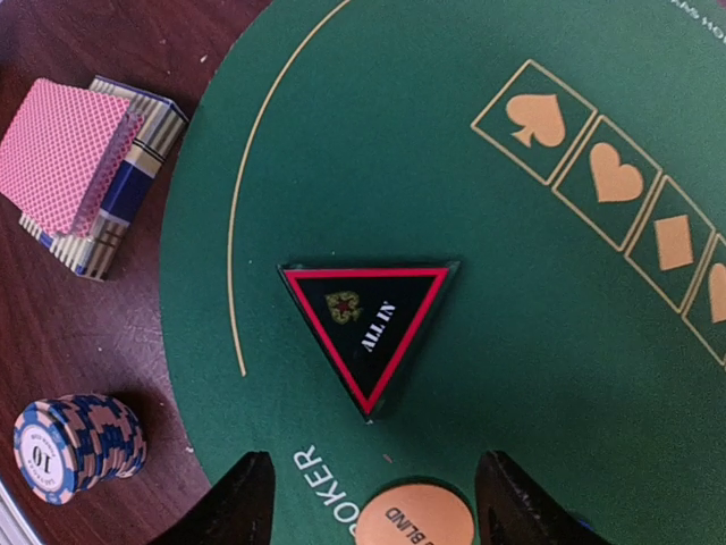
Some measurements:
**What depth would a depth sensor at the camera report for the spot at (488, 195)?
(1) 3 inches
(2) 6 inches**
2

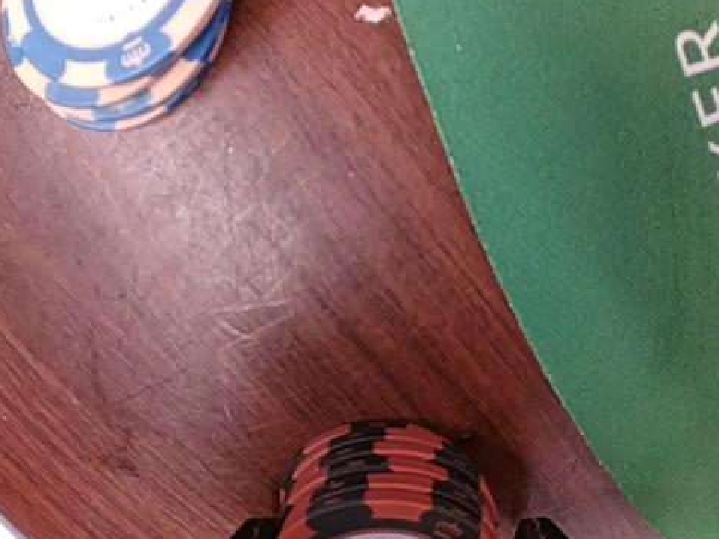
**What depth would a depth sensor at the camera report for the spot at (469, 59)?
(1) 3 inches
(2) 5 inches
(3) 8 inches**
1

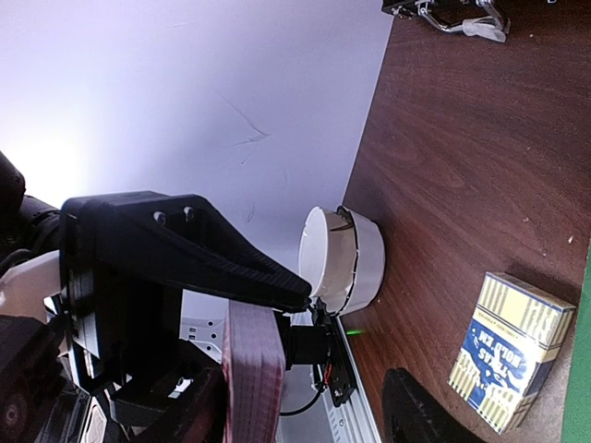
**What depth would a depth sensor at the camera report for the spot at (247, 317)?
(1) 4 inches
(2) 8 inches**
1

